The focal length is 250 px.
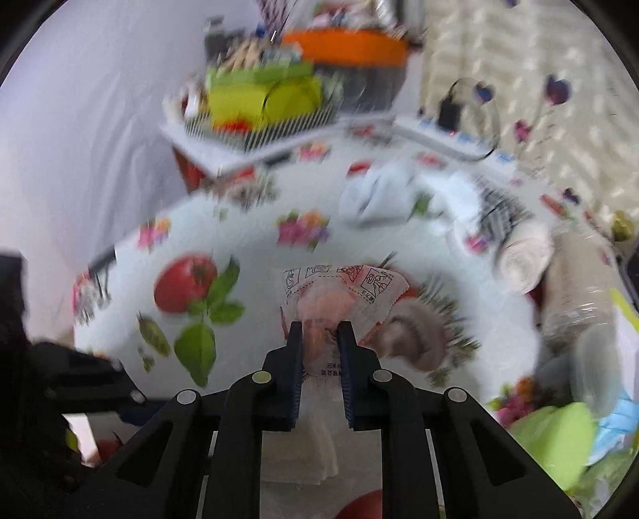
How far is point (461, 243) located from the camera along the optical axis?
20.3 cm

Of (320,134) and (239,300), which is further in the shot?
(320,134)

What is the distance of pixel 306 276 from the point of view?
13.3 cm

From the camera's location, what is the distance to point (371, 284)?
0.13 meters

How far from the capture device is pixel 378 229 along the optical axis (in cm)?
22.6

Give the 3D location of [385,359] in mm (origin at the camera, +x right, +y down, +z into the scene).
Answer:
(44, 60, 148)

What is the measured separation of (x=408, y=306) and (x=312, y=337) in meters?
0.09

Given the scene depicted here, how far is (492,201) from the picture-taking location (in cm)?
20.4

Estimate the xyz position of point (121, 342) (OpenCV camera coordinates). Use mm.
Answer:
(-170, 65, 155)

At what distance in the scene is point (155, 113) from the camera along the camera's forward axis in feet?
2.12

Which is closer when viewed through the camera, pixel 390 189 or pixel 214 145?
pixel 390 189

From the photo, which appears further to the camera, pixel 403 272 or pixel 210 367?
pixel 403 272

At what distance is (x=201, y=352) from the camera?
15.4cm

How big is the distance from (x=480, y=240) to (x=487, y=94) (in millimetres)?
386

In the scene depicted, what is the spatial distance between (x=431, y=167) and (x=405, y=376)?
29.9 cm

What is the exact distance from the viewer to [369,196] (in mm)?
203

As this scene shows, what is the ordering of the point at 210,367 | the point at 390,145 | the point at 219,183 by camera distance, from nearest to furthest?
the point at 210,367 → the point at 219,183 → the point at 390,145

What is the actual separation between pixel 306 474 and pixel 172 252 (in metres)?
0.23

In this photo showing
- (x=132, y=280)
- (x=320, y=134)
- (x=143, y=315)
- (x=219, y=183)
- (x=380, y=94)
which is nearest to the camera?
(x=143, y=315)

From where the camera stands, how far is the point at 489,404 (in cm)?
11.7

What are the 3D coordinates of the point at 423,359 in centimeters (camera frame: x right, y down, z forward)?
(7.1, 6.1, 14.6)

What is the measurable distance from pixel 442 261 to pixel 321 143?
27.8 centimetres

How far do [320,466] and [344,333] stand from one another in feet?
0.28
